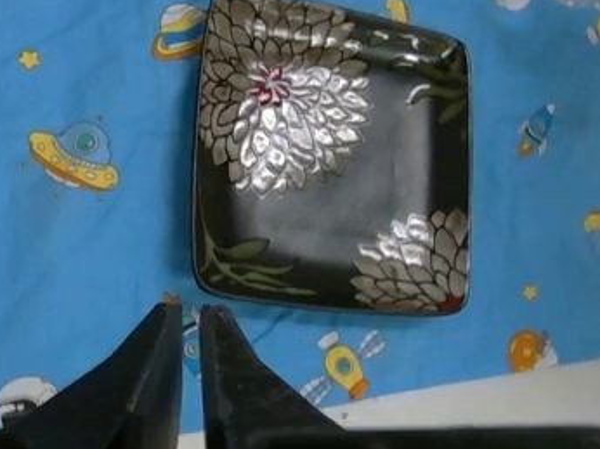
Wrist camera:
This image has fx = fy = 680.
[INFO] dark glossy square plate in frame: yes
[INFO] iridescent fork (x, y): not visible
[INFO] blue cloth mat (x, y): [37, 25]
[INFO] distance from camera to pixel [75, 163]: 38.4 cm
